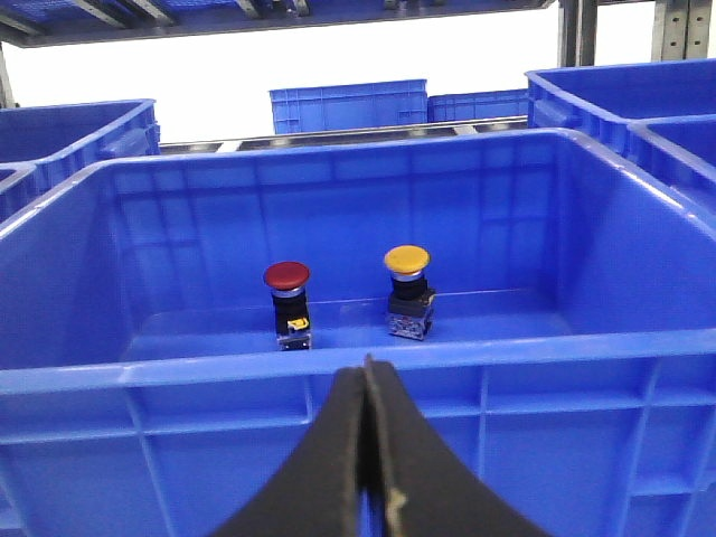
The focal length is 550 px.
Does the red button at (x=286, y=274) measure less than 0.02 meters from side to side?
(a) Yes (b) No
(b) No
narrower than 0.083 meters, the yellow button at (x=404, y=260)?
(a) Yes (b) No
(a) Yes
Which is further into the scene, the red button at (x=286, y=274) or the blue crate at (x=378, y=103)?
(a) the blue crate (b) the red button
(a) the blue crate
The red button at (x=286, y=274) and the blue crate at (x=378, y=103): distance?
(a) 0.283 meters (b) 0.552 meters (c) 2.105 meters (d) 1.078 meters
(d) 1.078 meters
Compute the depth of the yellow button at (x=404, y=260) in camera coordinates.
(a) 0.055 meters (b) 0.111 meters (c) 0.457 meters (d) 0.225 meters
(c) 0.457 meters
